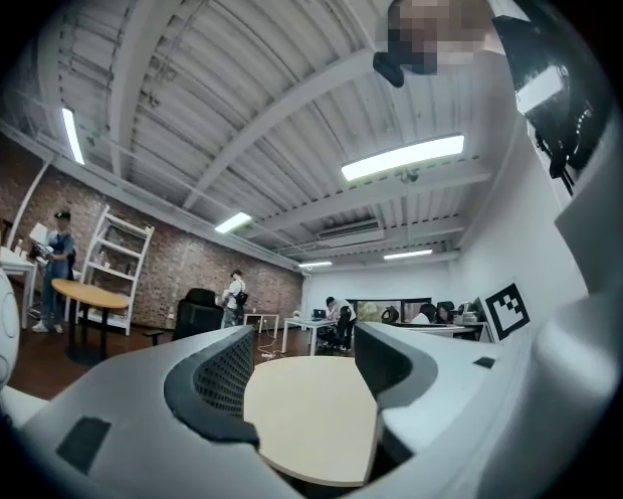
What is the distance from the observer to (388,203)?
2799 mm

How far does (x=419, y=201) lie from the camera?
102.08 inches

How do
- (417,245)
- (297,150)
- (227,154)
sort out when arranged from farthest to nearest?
(417,245), (297,150), (227,154)

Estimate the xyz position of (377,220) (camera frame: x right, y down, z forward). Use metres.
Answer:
(1.364, -0.591, 2.989)

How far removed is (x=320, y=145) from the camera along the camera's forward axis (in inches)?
68.31

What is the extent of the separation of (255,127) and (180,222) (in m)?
3.132

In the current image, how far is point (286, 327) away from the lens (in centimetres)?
311.9

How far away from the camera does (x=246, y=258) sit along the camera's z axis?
4574 millimetres

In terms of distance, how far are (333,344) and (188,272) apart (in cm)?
386.9

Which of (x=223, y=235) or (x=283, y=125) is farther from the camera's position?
(x=223, y=235)

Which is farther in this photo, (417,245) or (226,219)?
(417,245)

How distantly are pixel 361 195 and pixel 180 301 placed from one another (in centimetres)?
285.7

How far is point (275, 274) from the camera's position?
5575mm

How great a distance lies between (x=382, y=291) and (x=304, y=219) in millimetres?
4035

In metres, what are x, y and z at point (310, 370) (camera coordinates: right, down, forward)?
(0.003, 0.739, 0.783)

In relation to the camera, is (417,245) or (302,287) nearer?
(417,245)

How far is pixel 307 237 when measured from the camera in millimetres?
4578

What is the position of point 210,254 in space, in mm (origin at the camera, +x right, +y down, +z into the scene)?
(-2677, 125, 3570)

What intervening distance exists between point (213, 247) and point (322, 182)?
3.273 m

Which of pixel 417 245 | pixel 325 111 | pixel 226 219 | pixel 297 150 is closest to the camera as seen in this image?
pixel 325 111

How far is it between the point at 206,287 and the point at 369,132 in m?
4.542

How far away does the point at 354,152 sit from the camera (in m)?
1.789

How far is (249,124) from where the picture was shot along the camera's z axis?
129.7 cm
